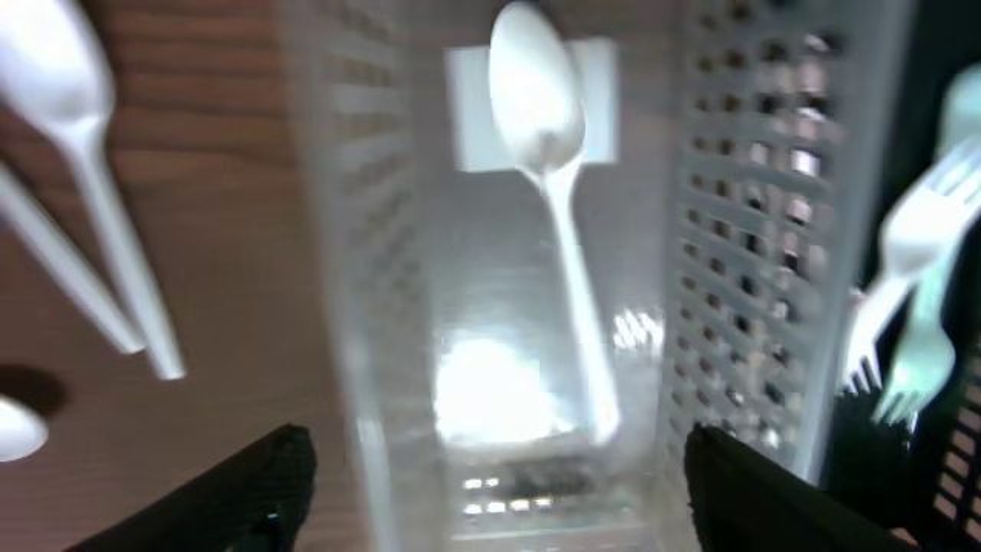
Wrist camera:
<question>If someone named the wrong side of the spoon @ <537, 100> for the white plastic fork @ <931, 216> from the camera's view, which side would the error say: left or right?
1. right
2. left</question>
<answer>2</answer>
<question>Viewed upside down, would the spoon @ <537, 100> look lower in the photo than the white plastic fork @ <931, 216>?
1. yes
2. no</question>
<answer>1</answer>
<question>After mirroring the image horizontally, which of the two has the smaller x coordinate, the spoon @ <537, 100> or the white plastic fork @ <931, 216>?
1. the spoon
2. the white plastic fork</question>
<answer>2</answer>
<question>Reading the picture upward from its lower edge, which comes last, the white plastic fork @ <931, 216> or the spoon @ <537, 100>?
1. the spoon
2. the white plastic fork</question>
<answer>1</answer>
